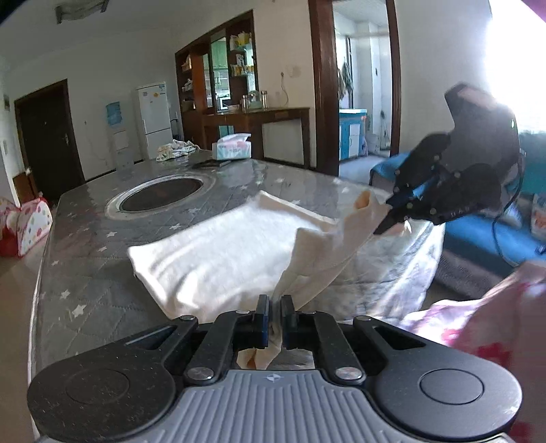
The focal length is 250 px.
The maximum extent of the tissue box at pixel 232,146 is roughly 5.1 inches.
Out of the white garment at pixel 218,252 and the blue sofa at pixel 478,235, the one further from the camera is the blue sofa.
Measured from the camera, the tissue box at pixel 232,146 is 31.1 inches away.
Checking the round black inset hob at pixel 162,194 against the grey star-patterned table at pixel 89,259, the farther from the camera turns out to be the round black inset hob.
